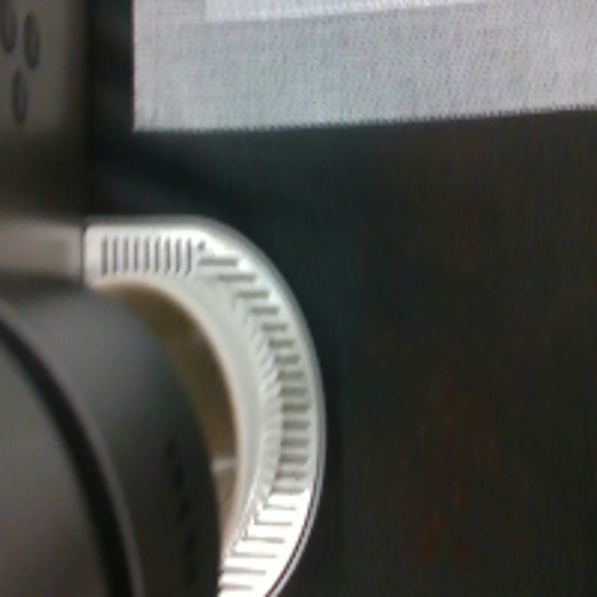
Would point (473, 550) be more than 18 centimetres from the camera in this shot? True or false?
true
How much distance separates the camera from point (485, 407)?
about 39.0 centimetres
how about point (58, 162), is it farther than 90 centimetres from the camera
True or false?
false
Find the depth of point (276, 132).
about 40.3 centimetres
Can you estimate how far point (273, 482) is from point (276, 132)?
about 12.7 centimetres
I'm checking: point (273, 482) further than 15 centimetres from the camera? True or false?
true
